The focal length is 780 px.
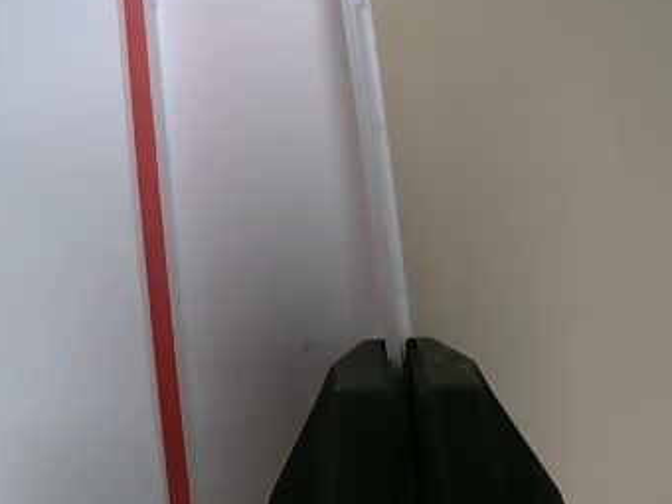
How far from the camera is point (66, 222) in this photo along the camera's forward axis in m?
0.137

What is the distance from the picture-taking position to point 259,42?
0.462 ft

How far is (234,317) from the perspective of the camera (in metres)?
0.132

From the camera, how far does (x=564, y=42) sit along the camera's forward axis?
0.463 ft

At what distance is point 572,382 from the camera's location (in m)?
0.130

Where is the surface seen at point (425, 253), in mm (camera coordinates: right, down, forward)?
(16, 1, 137)

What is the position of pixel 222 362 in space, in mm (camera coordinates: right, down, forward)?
(-19, 19, 131)

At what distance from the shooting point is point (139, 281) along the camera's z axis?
0.134 meters

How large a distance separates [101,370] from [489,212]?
7.2 cm

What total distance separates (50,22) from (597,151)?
3.85 inches

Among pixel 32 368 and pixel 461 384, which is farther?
pixel 32 368

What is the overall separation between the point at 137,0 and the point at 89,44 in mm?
11

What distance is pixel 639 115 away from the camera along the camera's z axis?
0.137 meters

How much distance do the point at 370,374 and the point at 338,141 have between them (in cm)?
4.8

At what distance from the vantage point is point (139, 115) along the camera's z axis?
0.453 feet

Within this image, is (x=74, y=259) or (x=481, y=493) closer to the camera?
(x=481, y=493)

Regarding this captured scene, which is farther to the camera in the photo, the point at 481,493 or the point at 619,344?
the point at 619,344

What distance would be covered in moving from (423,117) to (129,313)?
0.204 ft

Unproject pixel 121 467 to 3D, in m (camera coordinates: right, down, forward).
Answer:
(-0.036, 0.037, 0.129)

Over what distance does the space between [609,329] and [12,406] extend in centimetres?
10.4

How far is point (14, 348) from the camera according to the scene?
5.33 inches
